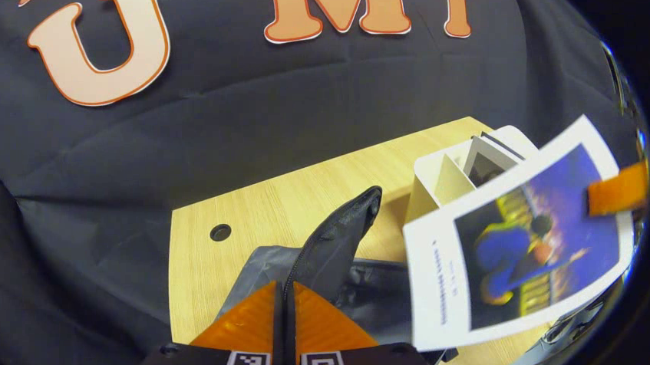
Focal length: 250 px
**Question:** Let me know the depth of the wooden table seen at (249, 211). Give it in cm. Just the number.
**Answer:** 57.5

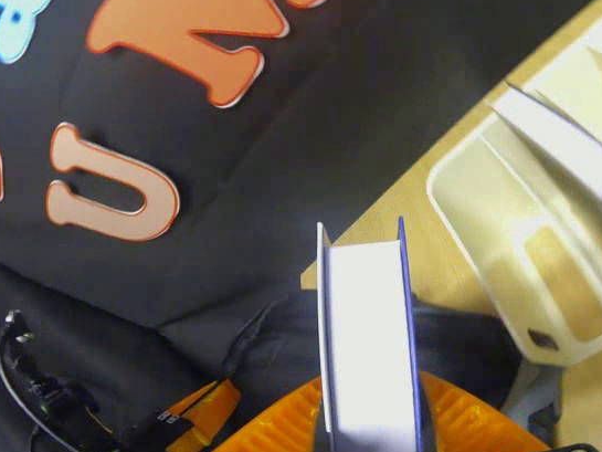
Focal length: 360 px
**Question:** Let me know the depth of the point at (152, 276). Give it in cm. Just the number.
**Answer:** 70.3

